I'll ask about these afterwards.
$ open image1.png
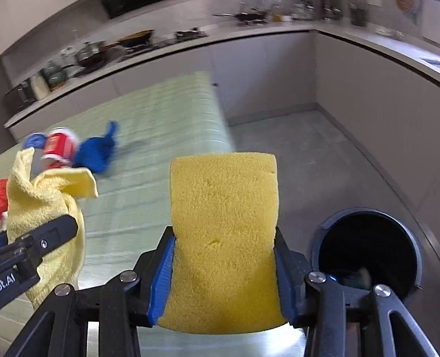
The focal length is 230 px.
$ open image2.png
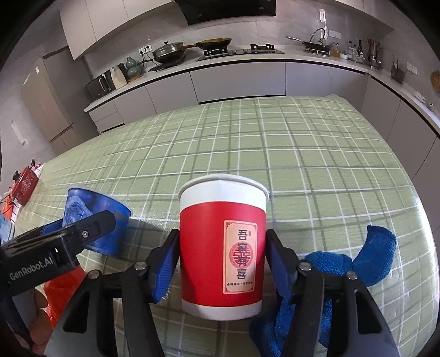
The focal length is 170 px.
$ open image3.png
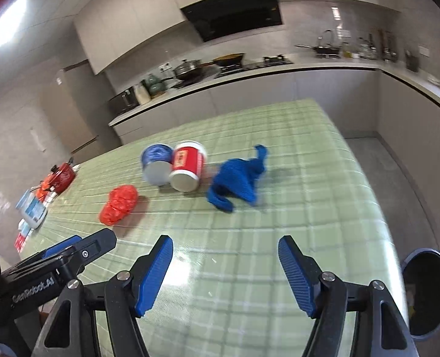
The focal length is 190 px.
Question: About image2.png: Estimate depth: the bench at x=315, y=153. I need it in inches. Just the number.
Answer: 7.2

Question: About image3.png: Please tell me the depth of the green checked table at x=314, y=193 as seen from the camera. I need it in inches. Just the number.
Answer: 9.7

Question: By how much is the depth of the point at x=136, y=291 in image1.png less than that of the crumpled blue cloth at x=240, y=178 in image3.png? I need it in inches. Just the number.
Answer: 7.8

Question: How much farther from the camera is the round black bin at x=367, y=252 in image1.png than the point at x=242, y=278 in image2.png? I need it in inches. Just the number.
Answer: 13.9

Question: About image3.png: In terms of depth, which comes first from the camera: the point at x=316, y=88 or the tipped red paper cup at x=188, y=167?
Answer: tipped red paper cup at x=188, y=167

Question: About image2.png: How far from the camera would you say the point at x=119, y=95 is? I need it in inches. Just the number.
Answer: 46.9

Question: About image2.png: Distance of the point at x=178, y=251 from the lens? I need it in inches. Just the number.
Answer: 4.0

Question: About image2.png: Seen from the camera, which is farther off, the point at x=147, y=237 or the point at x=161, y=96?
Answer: point at x=161, y=96

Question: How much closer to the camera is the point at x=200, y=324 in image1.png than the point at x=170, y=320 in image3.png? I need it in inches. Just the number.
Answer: 3.4

